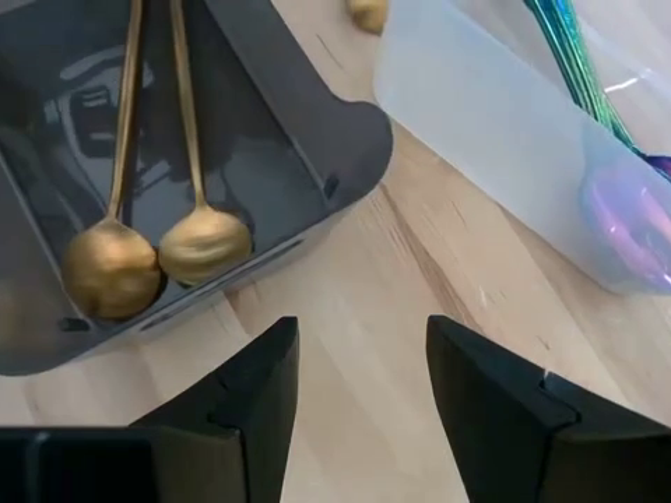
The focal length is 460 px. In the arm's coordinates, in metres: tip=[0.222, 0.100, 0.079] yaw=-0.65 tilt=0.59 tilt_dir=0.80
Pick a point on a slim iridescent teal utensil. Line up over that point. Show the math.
Slim iridescent teal utensil: pixel (642, 231)
Where the gripper would land: (334, 346)
Error right in the picture ≈ 0.125 m
Error up in the picture ≈ 0.046 m
Picture right, in the arm's axes = (cos(yaw), sin(yaw)) = (cos(-0.65), sin(-0.65)) = (0.796, -0.605)
Picture up, in the arm's axes = (-sin(yaw), cos(yaw)) = (0.605, 0.796)
Move = error right × picture right + error up × picture up = 0.125 × (0.796, -0.605) + 0.046 × (0.605, 0.796) = (0.127, -0.039) m
New position = tip + move = (0.222, 0.100) + (0.127, -0.039) = (0.349, 0.061) m
Length of the move = √(0.127² + (-0.039)²) = 0.133 m
Already lined up (within 0.02 m)? 0.133 ≥ 0.02, so no
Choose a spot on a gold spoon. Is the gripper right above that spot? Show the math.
Gold spoon: pixel (207, 243)
Where the gripper would land: (334, 346)
Error right in the picture ≈ -0.053 m
Error up in the picture ≈ 0.039 m
Picture right, in the arm's axes = (cos(yaw), sin(yaw)) = (cos(-0.65), sin(-0.65)) = (0.796, -0.605)
Picture up, in the arm's axes = (-sin(yaw), cos(yaw)) = (0.605, 0.796)
Move = error right × picture right + error up × picture up = -0.053 × (0.796, -0.605) + 0.039 × (0.605, 0.796) = (-0.019, 0.063) m
New position = tip + move = (0.222, 0.100) + (-0.019, 0.063) = (0.203, 0.163) m
Length of the move = √((-0.019)² + 0.063²) = 0.066 m
Lined up (within 0.02 m)? 0.066 ≥ 0.02, so no
